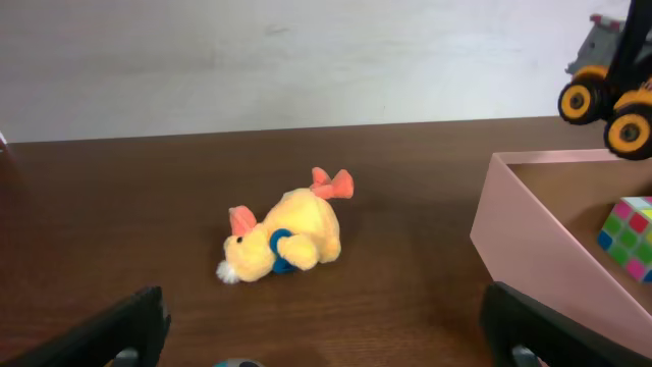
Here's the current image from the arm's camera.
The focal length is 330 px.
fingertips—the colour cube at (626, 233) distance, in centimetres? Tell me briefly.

It measures 35.7 centimeters.

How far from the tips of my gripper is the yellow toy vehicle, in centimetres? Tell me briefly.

That's about 24.3 centimeters.

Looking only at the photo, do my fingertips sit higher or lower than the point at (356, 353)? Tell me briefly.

The fingertips are higher in the photo.

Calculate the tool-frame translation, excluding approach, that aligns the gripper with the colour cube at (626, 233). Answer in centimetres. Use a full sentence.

It's 28.4 centimeters right and 10.7 centimeters down in the gripper's frame.

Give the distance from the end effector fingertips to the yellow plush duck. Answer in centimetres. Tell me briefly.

20.7 centimeters.

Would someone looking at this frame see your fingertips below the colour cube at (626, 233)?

Yes.

